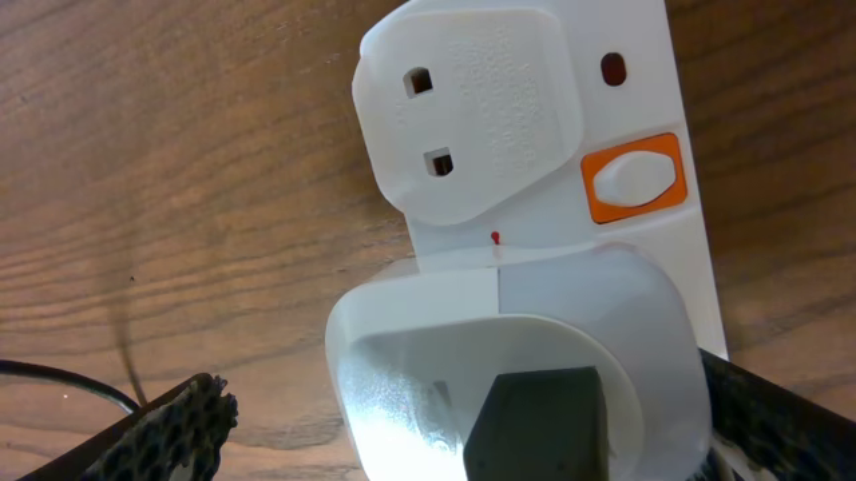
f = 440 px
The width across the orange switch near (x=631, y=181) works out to 2 cm.
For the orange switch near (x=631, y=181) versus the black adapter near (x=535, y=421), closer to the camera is the black adapter.
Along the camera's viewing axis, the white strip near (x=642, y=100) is 9 cm out.
